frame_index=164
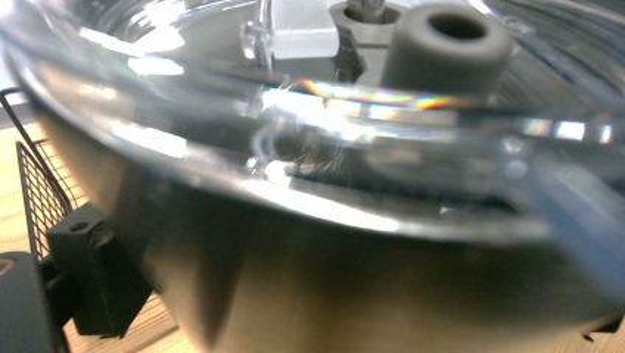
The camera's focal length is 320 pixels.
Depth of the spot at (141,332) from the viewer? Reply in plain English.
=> Its depth is about 22.9 centimetres.
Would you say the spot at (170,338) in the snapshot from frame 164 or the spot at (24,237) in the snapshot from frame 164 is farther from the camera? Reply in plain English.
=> The spot at (24,237) in the snapshot from frame 164 is further away.
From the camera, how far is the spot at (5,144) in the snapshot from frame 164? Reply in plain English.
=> That's 37.0 centimetres.
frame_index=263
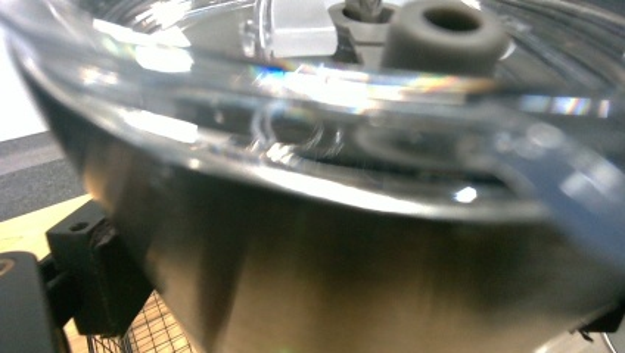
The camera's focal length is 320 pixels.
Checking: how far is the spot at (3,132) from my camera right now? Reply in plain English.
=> The camera is 145.5 centimetres from the spot at (3,132).
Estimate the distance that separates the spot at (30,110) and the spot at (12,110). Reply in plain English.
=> 6.0 centimetres
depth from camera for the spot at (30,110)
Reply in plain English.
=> The spot at (30,110) sits about 148.6 centimetres away.
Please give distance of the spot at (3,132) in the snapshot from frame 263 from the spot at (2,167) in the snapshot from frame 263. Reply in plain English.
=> Straight line: 16.3 centimetres.
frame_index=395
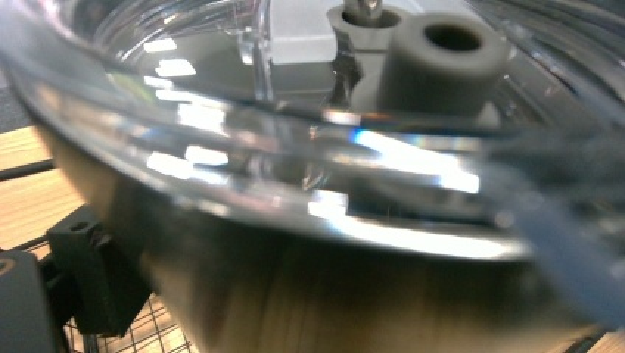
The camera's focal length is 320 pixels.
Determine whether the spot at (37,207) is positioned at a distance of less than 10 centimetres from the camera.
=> No.
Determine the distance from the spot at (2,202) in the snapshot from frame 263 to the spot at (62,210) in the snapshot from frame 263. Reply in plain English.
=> Straight line: 128.2 centimetres.
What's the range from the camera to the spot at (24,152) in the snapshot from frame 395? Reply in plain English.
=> 26.5 centimetres.
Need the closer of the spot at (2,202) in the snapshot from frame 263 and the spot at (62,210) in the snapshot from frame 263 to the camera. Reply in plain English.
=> The spot at (62,210) in the snapshot from frame 263, I think.
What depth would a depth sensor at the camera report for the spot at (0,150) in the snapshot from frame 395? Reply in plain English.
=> Roughly 26.5 centimetres from the viewpoint.
